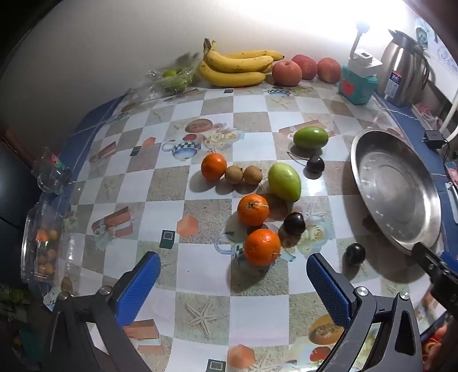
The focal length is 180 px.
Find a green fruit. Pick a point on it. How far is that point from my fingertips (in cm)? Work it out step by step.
Where the fingertips would meet: at (231, 247), depth ≈ 13.1 cm
Green fruit: at (283, 177), depth ≈ 19.9 cm
Forward = object depth − fingertip depth = 19.9 − 13.1 = 6.8 cm
Right of the fingertips ≈ 6.1 cm
Down from the fingertips ≈ -6.3 cm
Distance = √(forward² + right² + down²) = √(6.8² + 6.1² + (-6.3)²) = 11.1 cm
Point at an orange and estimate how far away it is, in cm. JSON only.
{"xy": [261, 249], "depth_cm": 16.4}
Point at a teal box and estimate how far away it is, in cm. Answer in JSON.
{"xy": [357, 88], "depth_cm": 26.5}
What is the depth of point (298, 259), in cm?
18.8
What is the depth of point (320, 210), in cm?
21.0
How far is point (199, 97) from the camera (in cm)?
35.1
